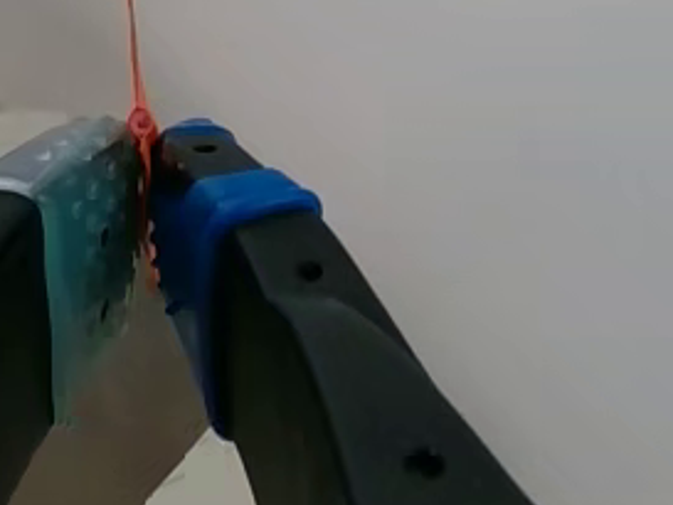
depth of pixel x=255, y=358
9.4 cm
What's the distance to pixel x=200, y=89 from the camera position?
80.2 cm
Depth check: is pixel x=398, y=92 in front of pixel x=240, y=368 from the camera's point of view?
No
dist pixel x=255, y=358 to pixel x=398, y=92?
61.1 cm
